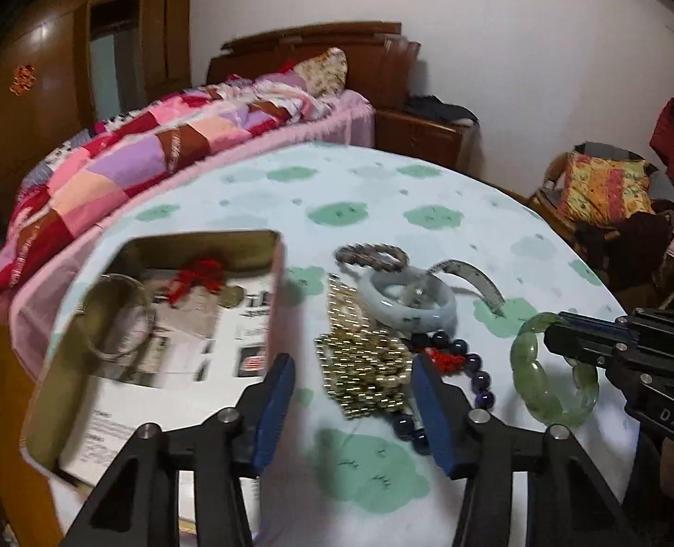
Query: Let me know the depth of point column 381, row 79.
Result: 1430 mm
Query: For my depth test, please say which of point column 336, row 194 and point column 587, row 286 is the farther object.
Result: point column 336, row 194
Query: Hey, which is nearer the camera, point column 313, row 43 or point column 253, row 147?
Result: point column 253, row 147
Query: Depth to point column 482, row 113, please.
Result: 1422 mm
